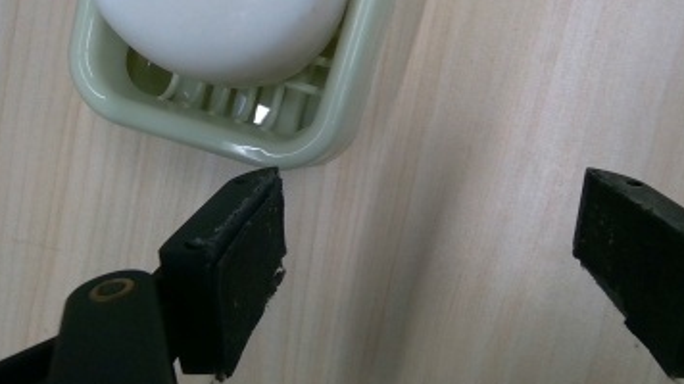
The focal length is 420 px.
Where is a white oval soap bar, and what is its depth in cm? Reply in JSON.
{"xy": [221, 4], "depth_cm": 10.0}
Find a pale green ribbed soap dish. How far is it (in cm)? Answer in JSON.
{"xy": [231, 129], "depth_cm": 12.5}
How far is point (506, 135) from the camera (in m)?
0.153
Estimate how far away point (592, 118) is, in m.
0.152
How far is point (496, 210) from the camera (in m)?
0.156
